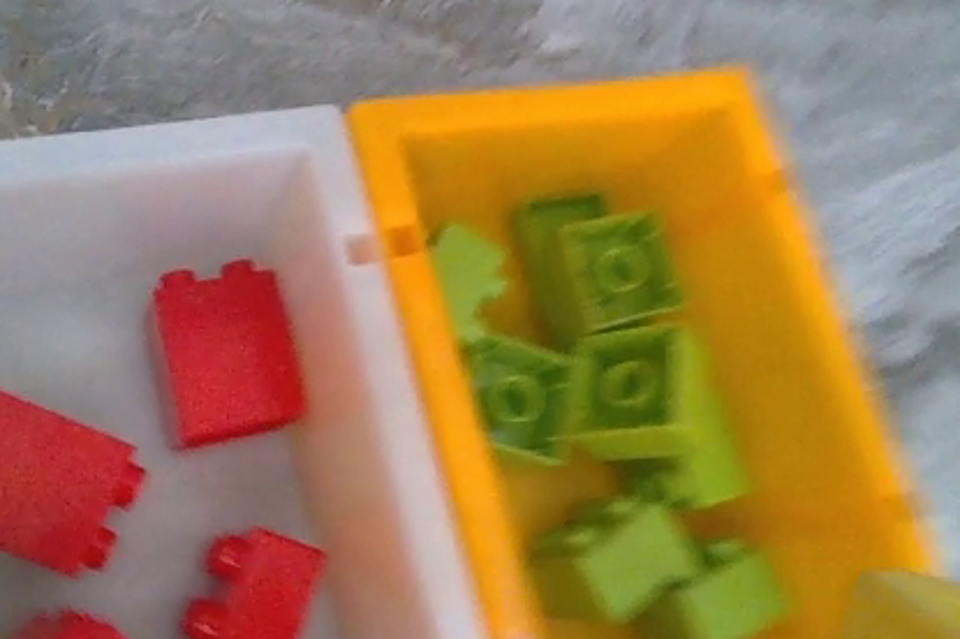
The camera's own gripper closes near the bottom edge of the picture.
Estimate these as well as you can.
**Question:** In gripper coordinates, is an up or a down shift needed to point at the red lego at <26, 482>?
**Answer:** Down

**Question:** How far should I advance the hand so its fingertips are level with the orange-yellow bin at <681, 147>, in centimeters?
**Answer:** 18 centimeters

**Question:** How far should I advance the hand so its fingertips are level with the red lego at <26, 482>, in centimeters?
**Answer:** 9 centimeters

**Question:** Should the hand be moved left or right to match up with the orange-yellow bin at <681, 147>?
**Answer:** Right

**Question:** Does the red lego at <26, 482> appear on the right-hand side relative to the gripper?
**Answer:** No

